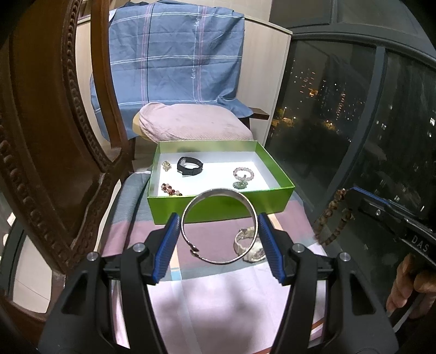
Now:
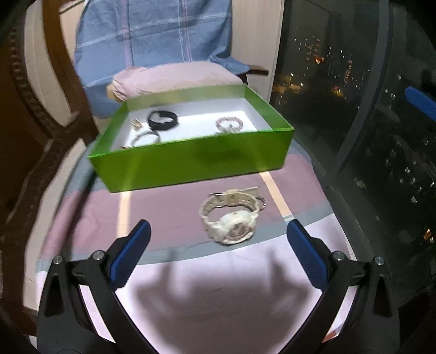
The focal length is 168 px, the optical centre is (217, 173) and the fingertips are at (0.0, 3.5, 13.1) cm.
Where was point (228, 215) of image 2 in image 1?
[255, 243]
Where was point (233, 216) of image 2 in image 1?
[258, 244]
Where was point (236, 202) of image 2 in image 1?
[255, 235]
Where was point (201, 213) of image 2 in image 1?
[235, 242]
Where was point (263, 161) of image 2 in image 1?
[270, 206]
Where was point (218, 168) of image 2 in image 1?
[239, 211]
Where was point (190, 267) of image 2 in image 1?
[228, 277]
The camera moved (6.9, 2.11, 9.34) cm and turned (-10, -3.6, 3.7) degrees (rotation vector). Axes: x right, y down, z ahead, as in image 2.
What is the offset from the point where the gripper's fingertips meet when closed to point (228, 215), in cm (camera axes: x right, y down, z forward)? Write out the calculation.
In image 1: (255, 243)
Lens distortion: too large to triangulate
Depth ~ 15.8 cm
Right of the camera = (x - centre x) * depth / focal length = (228 - 217) * 15.8 / 168 = 1.0 cm
Down from the camera = (y - centre y) * depth / focal length = (215 - 173) * 15.8 / 168 = 4.0 cm
Offset = (right, down, depth) - fingertips = (1.0, 4.0, 15.8) - (0.0, 3.5, 13.1) = (1.0, 0.5, 2.7) cm
Between the fingers? no
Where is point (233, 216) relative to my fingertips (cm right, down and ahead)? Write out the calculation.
In image 1: (258, 244)
Lens distortion: too large to triangulate
Depth ~ 15.6 cm
Right of the camera ~ 1.5 cm
Down from the camera ~ 4.2 cm
Offset = (right, down, depth) - fingertips = (1.5, 4.2, 15.6) - (0.0, 3.5, 13.1) = (1.5, 0.7, 2.5) cm
Between the fingers? no
